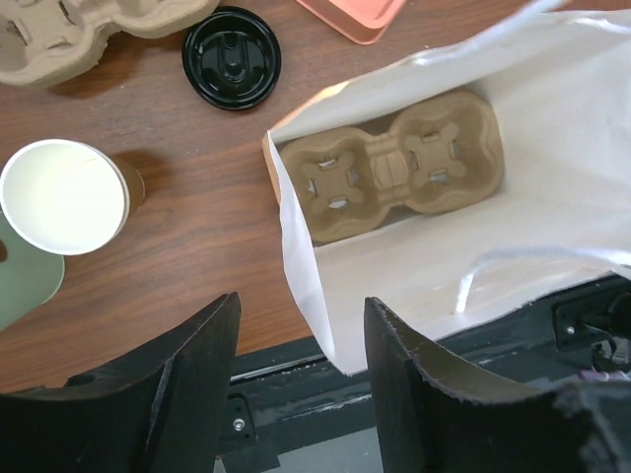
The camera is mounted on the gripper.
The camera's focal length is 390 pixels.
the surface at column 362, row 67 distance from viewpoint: 40 cm
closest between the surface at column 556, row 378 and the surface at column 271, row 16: The surface at column 271, row 16
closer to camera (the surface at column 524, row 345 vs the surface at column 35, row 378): The surface at column 35, row 378
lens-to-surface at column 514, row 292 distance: 19 cm
